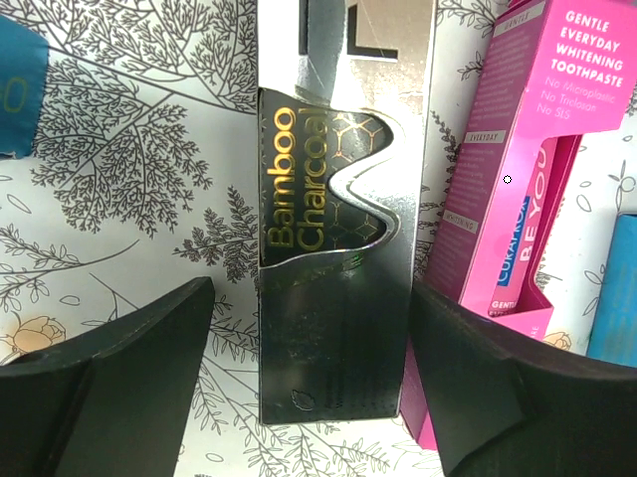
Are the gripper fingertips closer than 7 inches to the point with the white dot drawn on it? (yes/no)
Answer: yes
